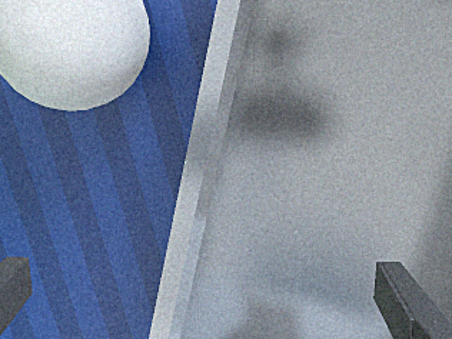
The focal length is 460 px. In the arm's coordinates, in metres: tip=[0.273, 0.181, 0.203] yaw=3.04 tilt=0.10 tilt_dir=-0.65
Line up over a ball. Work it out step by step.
Ball: at (66, 29)
Going straight down, the gripper lands at: (235, 171)
Gap right in the picture ≈ -0.055 m
Gap up in the picture ≈ 0.068 m
Picture right, in the arm's axes = (cos(yaw), sin(yaw)) = (cos(3.04), sin(3.04)) = (-0.995, 0.101)
Picture up, in the arm's axes = (-sin(yaw), cos(yaw)) = (-0.101, -0.995)
Move = gap right × picture right + gap up × picture up = -0.055 × (-0.995, 0.101) + 0.068 × (-0.101, -0.995) = (0.048, -0.073) m
New position = tip + move = (0.273, 0.181) + (0.048, -0.073) = (0.321, 0.108) m
Distance to move = √(0.048² + (-0.073)²) = 0.087 m
Lined up already (within 0.02 m)? 0.087 ≥ 0.02, so no
